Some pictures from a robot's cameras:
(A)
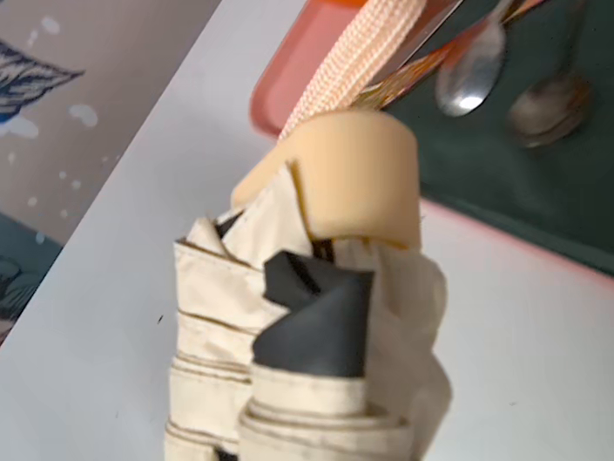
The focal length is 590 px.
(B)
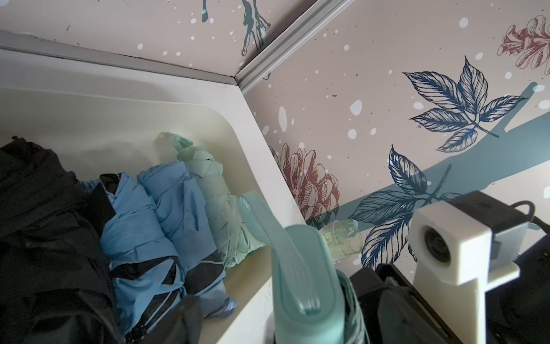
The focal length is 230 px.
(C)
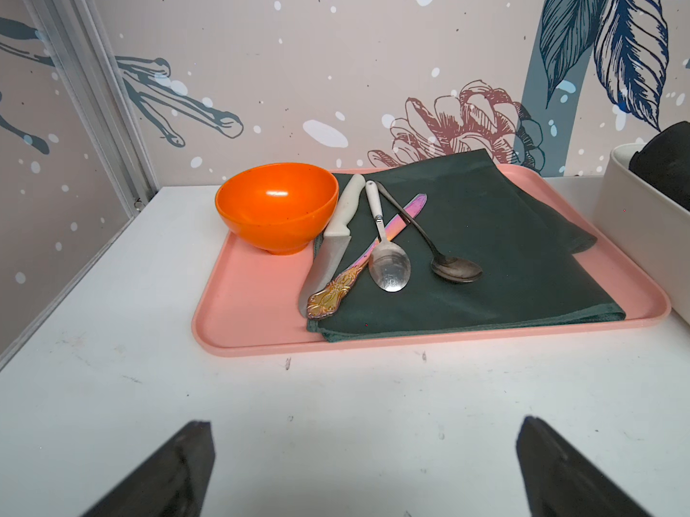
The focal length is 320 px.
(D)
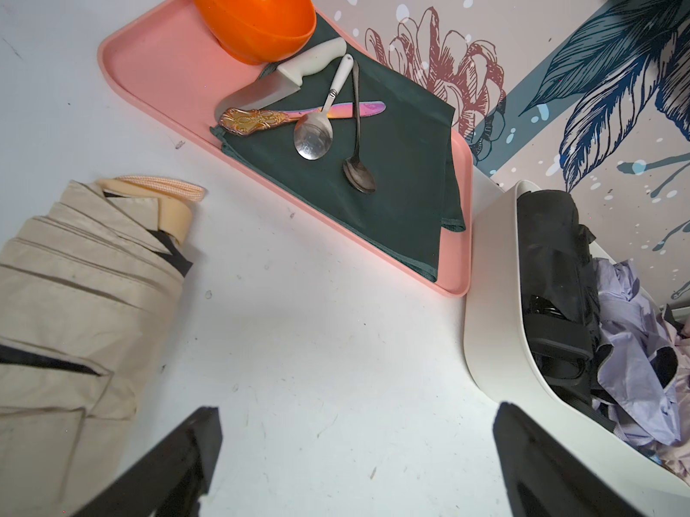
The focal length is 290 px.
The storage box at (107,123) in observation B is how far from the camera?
~27.9 cm
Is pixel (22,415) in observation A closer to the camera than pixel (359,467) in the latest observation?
No
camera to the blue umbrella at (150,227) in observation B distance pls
~24.1 cm
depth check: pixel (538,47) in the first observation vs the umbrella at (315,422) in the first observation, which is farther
Pixel (538,47) in the first observation
